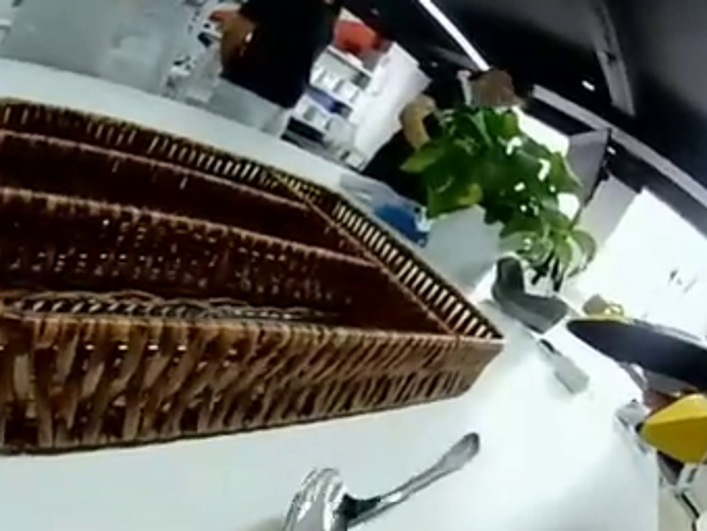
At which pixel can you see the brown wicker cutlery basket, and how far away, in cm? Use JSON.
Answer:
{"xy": [200, 361], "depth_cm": 12.6}

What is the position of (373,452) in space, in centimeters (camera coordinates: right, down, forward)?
(1.1, 8.9, 19.8)

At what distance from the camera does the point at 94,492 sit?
99mm

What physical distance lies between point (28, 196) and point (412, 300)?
9.02 inches

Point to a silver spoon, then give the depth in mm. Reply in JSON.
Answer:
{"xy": [402, 486], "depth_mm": 188}

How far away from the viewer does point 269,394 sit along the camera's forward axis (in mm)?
160

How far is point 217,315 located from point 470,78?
1.601 meters

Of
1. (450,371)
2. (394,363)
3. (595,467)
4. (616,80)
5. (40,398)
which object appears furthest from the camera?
(616,80)

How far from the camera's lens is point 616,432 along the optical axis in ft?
1.884

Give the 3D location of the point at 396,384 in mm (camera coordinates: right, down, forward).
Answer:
(24, 63, 231)

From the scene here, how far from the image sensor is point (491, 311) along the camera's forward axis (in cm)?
70.6

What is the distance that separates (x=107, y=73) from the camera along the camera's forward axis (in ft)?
3.018

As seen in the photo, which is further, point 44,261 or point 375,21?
point 375,21

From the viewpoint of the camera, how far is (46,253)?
0.153 meters

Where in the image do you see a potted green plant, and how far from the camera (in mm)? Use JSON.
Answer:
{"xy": [493, 178], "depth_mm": 711}

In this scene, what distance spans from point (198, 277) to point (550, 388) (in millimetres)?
480

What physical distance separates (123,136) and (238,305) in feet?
0.574

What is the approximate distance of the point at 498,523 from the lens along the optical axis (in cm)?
20.5

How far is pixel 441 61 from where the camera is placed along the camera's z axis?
17.892 ft

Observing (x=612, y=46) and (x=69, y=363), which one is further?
(x=612, y=46)
